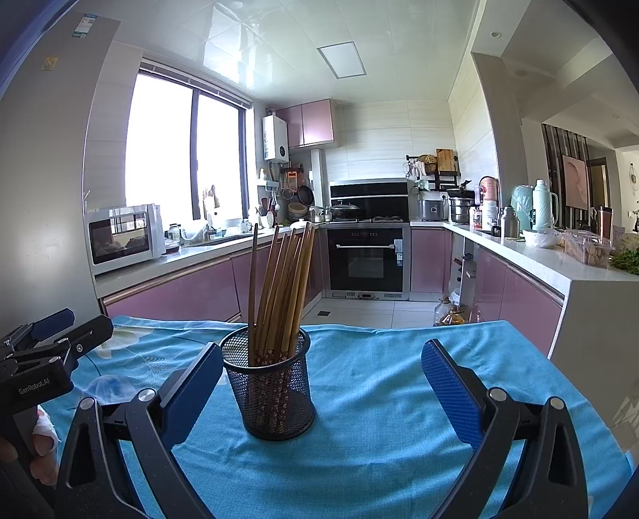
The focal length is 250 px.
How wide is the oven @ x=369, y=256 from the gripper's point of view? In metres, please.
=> 0.851 metres.
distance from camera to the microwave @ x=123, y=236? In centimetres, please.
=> 77.3 centimetres.
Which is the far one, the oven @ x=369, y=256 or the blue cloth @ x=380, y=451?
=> The oven.
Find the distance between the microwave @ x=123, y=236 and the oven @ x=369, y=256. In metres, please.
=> 2.128 metres.
